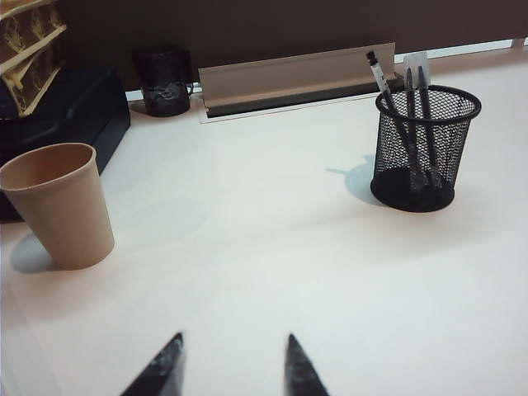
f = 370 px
Q1. How far does the beige cup lie from the point of view of this shot?
A1. 28.1 centimetres.

Q2. depth from camera for the dark mug
A2. 58.8 centimetres.

Q3. Not the pixel distance, the real one: how far is the pen container at column 422, row 132 from the beige cup at column 52, row 183?
A3. 30.0 centimetres.

Q4. How big is the pen container at column 422, row 132 along its longest side?
A4. 12.5 centimetres.

